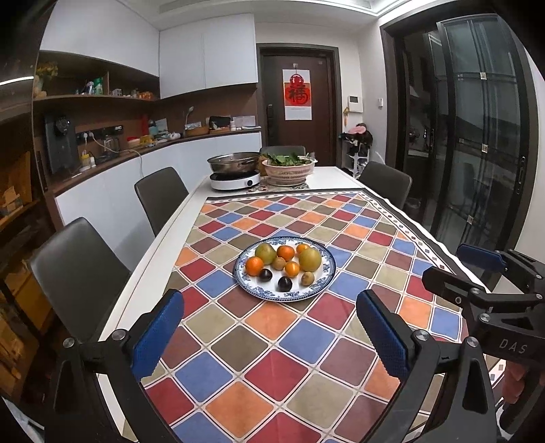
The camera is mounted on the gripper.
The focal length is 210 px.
### Work out how far the surface at (288, 361) is from the camera's viewpoint.
Its depth is about 0.266 m.

### Let me know the depth of the surface at (220, 257).
That's 0.507 m.

### I wonder if the surface at (374, 254) is further away from the camera than the surface at (237, 128). Yes or no?
No

### Camera distance of the surface at (329, 88)?
I'd estimate 2.079 m.

### Determine the distance from the surface at (220, 257) to the surface at (288, 361).
I get 0.311 m.

### Work out how far the surface at (216, 207) is from the camera's viewpoint.
Depth: 0.790 m.

### Estimate how far from the lens the surface at (408, 204) is.
The camera is 1.856 m from the surface at (408, 204).

### If you stretched a string from the surface at (374, 254) straight to the surface at (329, 88), how long would it be?
~2.481 m

